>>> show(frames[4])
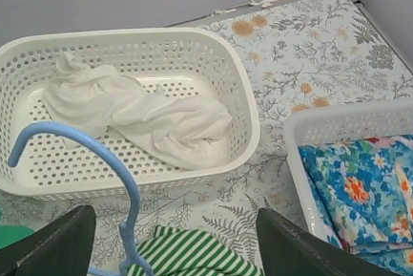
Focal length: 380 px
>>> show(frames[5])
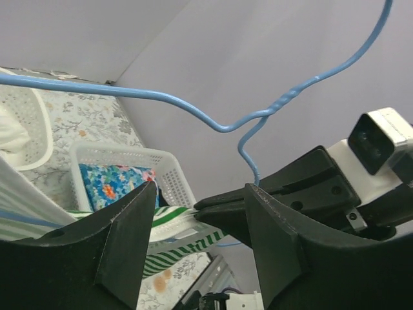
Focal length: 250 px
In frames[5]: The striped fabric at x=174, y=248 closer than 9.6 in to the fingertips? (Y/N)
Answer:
Y.
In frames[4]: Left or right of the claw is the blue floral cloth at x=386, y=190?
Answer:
Right.
